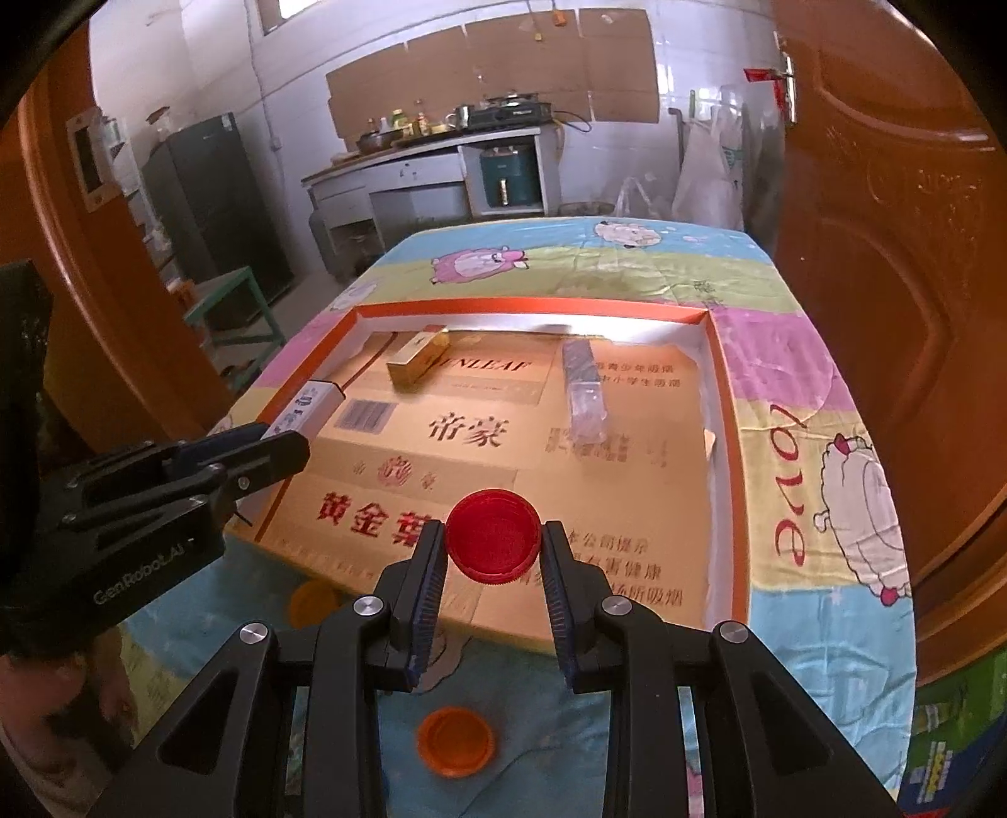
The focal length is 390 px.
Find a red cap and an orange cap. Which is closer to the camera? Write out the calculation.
Red cap: at (495, 529), depth ≈ 11.7 cm
Orange cap: at (316, 598), depth ≈ 16.8 cm
Compare the depths: 11.7 < 16.8
Closer to the camera: red cap
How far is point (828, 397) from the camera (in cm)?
20.7
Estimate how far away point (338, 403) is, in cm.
17.8
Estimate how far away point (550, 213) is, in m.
1.476
